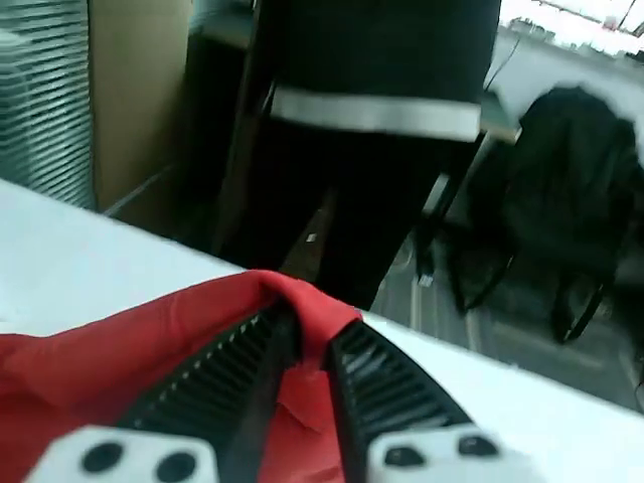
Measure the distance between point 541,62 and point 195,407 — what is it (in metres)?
2.02

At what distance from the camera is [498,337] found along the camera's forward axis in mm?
1681

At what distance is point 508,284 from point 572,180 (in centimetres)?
55.4

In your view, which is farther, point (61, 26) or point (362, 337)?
point (61, 26)

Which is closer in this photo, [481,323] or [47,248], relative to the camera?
[47,248]

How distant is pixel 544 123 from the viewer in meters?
1.64

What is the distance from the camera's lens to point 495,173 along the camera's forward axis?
1752 millimetres

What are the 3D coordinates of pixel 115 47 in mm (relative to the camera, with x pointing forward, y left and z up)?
(1376, 654, 586)

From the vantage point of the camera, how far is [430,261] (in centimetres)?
192.9

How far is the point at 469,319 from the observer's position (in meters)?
1.72

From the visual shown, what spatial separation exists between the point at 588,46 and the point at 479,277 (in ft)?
3.23

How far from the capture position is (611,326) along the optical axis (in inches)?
76.65

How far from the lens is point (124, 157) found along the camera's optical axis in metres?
1.60

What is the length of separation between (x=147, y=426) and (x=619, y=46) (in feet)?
7.04

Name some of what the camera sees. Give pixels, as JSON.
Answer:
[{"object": "red shirt", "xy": [152, 352]}]

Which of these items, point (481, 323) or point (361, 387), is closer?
point (361, 387)

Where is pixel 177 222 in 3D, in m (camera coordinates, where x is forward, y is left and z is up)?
(1.889, 0.641, 0.079)

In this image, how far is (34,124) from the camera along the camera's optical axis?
1198 millimetres
